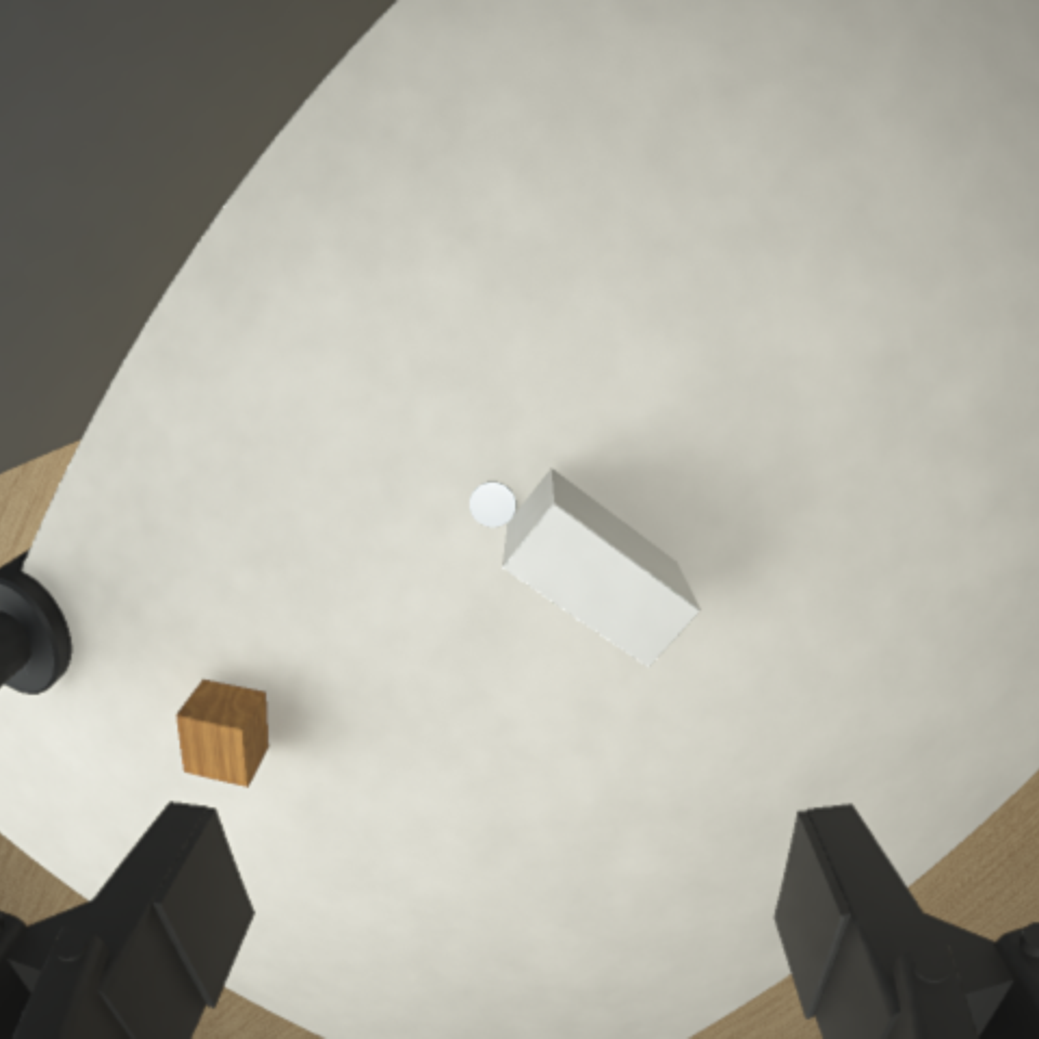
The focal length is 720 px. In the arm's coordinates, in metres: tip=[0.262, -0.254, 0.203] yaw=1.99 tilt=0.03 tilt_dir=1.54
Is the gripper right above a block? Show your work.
Block: pixel (224, 732)
Where the gripper would land: (525, 448)
Offset right in the picture ≈ -0.184 m
Offset up in the picture ≈ -0.151 m
Picture right, in the arm's axes = (cos(yaw), sin(yaw)) = (cos(1.99), sin(1.99)) = (-0.407, 0.913)
Picture up, in the arm's axes = (-sin(yaw), cos(yaw)) = (-0.913, -0.407)
Move = offset right × picture right + offset up × picture up = -0.184 × (-0.407, 0.913) + (-0.151) × (-0.913, -0.407) = (0.213, -0.107) m
Target = tip + move = (0.262, -0.254) + (0.213, -0.107) = (0.475, -0.361) m
Length of the move = √(0.213² + (-0.107)²) = 0.238 m
Lined up (within 0.02 m)? 0.238 ≥ 0.02, so no
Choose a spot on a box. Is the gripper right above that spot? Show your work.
Box: pixel (598, 570)
Where the gripper would land: (525, 448)
Offset right in the picture ≈ 0.033 m
Offset up in the picture ≈ -0.044 m
Picture right, in the arm's axes = (cos(yaw), sin(yaw)) = (cos(1.99), sin(1.99)) = (-0.407, 0.913)
Picture up, in the arm's axes = (-sin(yaw), cos(yaw)) = (-0.913, -0.407)
Move = offset right × picture right + offset up × picture up = 0.033 × (-0.407, 0.913) + (-0.044) × (-0.913, -0.407) = (0.027, 0.048) m
Target = tip + move = (0.262, -0.254) + (0.027, 0.048) = (0.289, -0.206) m
Length of the move = √(0.027² + 0.048²) = 0.055 m
Lined up (within 0.02 m)? 0.055 ≥ 0.02, so no
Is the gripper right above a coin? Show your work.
Coin: pixel (492, 505)
Where the gripper would land: (525, 448)
Offset right in the picture ≈ -0.019 m
Offset up in the picture ≈ -0.031 m
Picture right, in the arm's axes = (cos(yaw), sin(yaw)) = (cos(1.99), sin(1.99)) = (-0.407, 0.913)
Picture up, in the arm's axes = (-sin(yaw), cos(yaw)) = (-0.913, -0.407)
Move = offset right × picture right + offset up × picture up = -0.019 × (-0.407, 0.913) + (-0.031) × (-0.913, -0.407) = (0.036, -0.005) m
Target = tip + move = (0.262, -0.254) + (0.036, -0.005) = (0.298, -0.259) m
Length of the move = √(0.036² + (-0.005)²) = 0.036 m
Lined up (within 0.02 m)? 0.036 ≥ 0.02, so no
